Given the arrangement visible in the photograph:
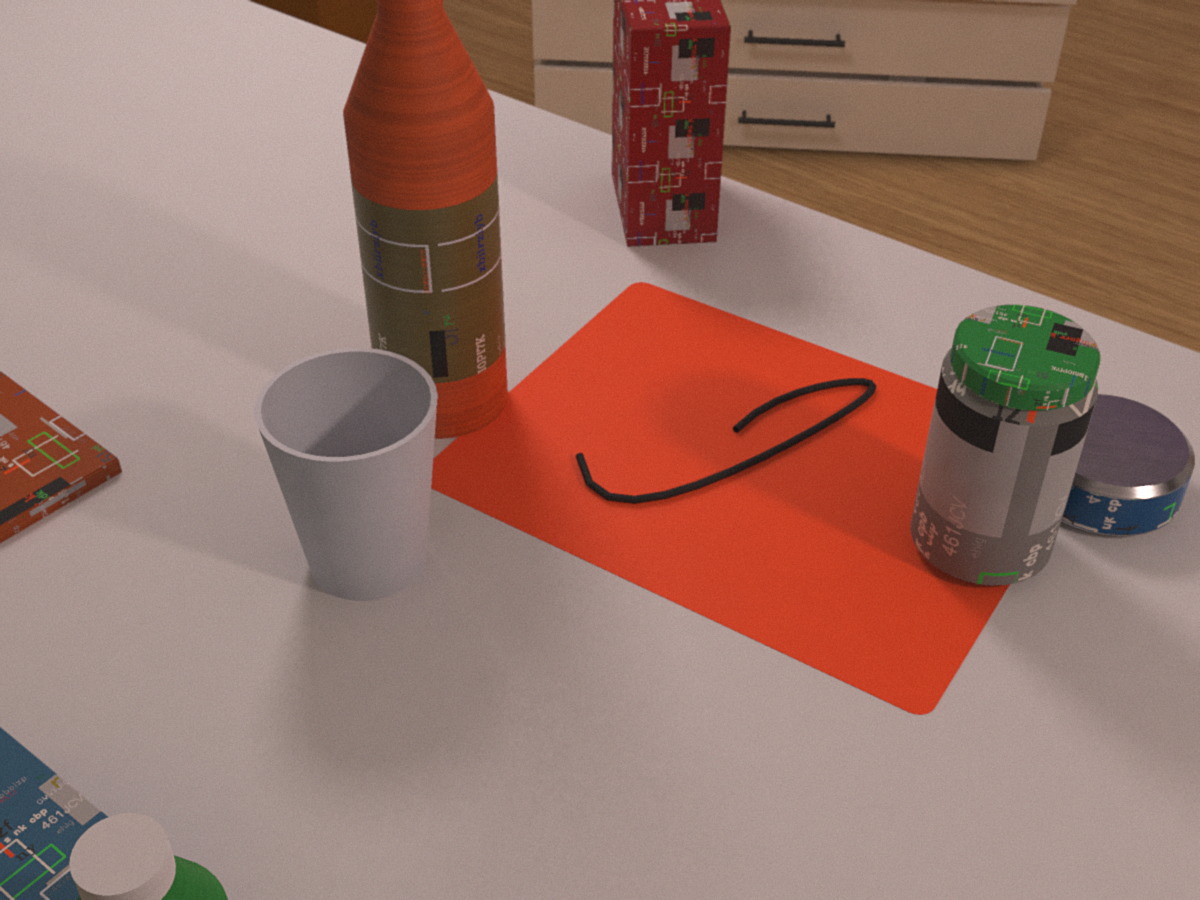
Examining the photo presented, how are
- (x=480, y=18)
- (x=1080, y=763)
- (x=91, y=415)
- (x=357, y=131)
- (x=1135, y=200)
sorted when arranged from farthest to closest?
(x=480, y=18)
(x=1135, y=200)
(x=91, y=415)
(x=357, y=131)
(x=1080, y=763)

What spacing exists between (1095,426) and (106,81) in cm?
81.1

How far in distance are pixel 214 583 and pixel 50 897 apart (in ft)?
0.752

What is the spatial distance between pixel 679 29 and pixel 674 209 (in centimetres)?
12.6

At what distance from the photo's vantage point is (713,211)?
96.5 centimetres

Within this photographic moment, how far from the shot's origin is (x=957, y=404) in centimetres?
67.9

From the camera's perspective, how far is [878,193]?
2430 millimetres

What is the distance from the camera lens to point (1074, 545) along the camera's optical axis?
2.497ft

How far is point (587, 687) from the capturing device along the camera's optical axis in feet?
2.253

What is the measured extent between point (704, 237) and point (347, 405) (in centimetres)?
33.9

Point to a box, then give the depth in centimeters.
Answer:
[669,118], 91.7 centimeters

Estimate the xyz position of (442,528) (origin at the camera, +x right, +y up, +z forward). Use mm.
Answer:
(-83, -42, 769)

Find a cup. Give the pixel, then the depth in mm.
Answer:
[357, 496], 670 mm

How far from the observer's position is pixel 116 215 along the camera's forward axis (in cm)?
100.5

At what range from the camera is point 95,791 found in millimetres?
641

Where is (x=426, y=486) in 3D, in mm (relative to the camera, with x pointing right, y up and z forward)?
(-84, -18, 703)

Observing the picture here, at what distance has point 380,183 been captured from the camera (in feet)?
2.367

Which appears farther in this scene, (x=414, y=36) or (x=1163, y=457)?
(x=1163, y=457)

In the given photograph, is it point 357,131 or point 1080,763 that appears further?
point 357,131
